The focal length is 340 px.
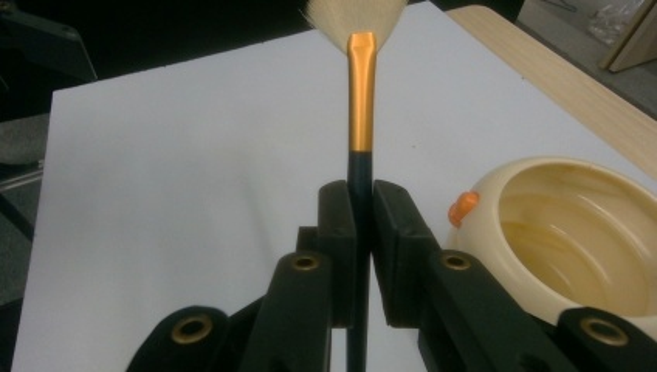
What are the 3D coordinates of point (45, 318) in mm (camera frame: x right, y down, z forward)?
(-200, 94, 238)

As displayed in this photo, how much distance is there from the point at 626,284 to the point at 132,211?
347 millimetres

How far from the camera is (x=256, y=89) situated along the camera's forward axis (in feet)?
1.244

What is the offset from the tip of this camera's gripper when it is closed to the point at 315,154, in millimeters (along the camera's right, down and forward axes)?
(-21, -36, 206)

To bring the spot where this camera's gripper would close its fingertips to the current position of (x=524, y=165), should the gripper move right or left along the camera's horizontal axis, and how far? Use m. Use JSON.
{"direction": "right", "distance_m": 0.095}

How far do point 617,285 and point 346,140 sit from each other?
22.5cm

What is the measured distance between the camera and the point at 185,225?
0.278 metres

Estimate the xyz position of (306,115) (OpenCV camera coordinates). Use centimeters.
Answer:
(-2.3, -7.3, 35.1)

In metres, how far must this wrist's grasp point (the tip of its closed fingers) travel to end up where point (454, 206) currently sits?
0.090

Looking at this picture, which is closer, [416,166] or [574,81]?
[416,166]

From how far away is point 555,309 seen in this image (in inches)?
5.06

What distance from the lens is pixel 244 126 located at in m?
0.345

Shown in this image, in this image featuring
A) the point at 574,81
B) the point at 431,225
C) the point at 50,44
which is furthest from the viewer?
the point at 574,81

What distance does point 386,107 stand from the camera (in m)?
0.353

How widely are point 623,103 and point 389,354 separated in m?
0.387

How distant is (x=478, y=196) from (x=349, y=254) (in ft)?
0.407

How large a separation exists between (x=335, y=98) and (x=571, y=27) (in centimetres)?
189.3

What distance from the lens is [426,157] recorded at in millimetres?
312

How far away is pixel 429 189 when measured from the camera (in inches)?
11.41

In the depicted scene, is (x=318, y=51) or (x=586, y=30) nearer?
(x=318, y=51)

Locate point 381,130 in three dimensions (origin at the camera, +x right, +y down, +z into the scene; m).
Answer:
(0.053, -0.054, 0.334)

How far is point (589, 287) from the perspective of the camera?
0.200 meters

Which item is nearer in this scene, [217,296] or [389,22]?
[389,22]

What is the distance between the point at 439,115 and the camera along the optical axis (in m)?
0.343

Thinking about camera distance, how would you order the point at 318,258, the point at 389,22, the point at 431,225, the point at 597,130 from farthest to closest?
the point at 597,130 → the point at 431,225 → the point at 389,22 → the point at 318,258

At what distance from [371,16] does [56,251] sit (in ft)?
1.009

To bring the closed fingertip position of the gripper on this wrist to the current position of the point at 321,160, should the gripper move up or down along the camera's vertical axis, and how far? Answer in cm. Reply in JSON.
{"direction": "up", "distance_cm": 3.0}
